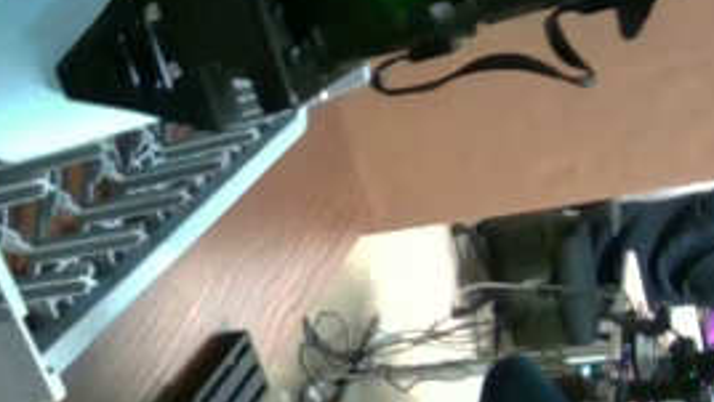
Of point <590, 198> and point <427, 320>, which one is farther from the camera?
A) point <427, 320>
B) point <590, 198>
A

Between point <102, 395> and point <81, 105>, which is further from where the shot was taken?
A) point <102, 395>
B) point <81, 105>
A

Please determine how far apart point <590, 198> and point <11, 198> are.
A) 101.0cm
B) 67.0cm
B

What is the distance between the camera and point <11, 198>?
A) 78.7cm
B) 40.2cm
B

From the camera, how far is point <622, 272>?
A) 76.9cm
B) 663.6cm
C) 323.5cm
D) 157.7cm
C

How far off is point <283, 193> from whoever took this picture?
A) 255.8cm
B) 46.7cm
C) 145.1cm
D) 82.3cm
D

